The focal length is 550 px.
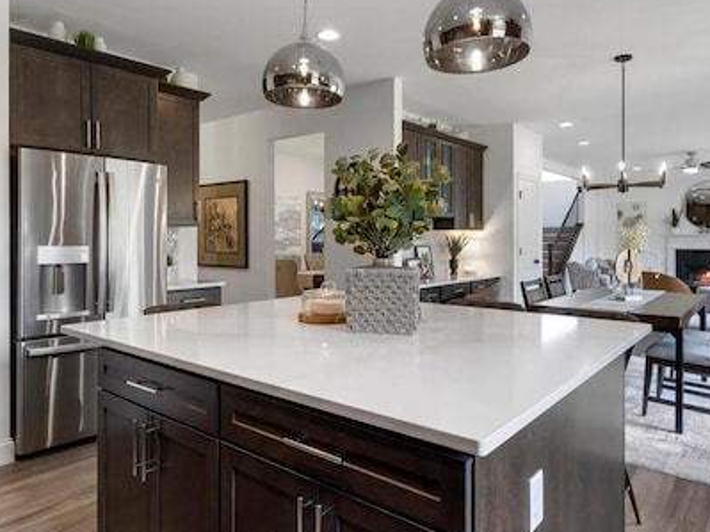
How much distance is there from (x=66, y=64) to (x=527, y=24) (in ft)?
9.28

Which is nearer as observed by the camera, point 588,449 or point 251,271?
point 588,449

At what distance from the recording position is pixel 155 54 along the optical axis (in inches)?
160

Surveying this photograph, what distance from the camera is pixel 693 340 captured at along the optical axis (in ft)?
12.8

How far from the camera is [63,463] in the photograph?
10.4ft

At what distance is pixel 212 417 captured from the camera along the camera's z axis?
1523mm

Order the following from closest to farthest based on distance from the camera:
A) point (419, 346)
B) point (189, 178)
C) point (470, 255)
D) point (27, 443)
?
point (419, 346)
point (27, 443)
point (189, 178)
point (470, 255)

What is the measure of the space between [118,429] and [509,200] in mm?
5412

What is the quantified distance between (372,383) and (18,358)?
8.67 ft

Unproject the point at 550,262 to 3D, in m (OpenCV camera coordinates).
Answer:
(3.78, -0.08, 10.56)

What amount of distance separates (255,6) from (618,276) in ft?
10.8

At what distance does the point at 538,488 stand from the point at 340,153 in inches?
164

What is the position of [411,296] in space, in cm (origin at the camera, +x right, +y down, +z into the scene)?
(20, 10, 192)

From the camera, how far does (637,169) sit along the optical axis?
1050cm

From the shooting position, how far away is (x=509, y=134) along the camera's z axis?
6.41 metres

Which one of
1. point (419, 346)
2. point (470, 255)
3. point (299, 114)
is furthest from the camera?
point (470, 255)

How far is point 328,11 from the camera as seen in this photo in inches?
128

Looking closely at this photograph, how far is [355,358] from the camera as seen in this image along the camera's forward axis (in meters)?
1.58

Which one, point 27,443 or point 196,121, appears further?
point 196,121

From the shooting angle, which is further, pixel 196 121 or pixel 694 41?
pixel 196 121

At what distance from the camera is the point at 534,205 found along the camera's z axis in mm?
6972

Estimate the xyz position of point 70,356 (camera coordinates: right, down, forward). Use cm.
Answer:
(-168, 53, 331)

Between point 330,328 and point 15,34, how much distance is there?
2.54m
